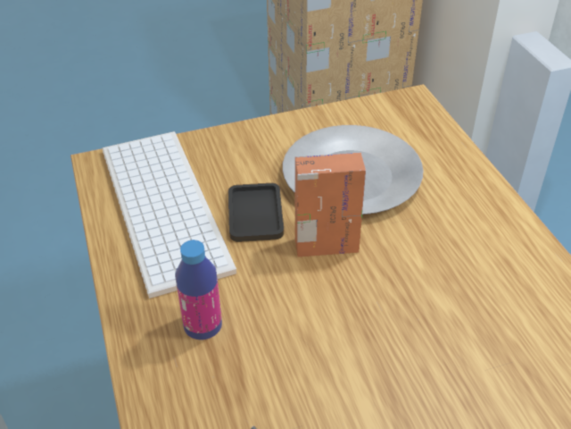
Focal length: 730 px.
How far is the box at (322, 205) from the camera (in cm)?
103.1
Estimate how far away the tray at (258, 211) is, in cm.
114.3
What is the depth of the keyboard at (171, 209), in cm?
113.0
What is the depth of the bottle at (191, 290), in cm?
93.1
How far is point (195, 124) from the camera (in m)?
2.88
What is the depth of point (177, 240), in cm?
109.3
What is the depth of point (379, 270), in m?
1.06
